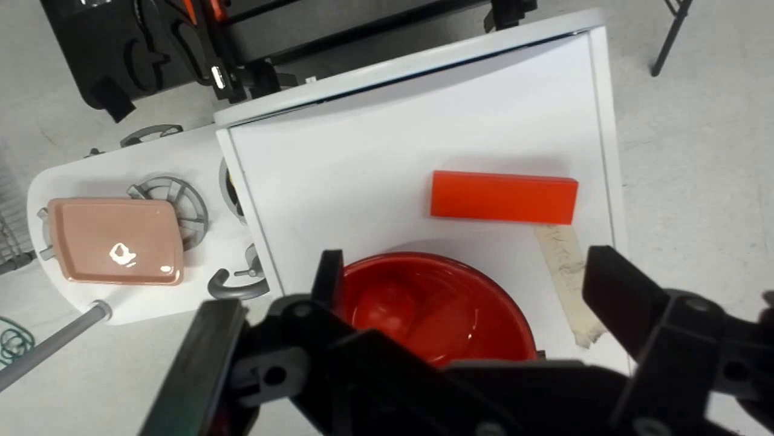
Camera-to-pink tray range?
74.0 cm
Estimate depth: the orange-red block.
29.0 cm
Give your best guess for how wide the pink tray is.
15.1 cm
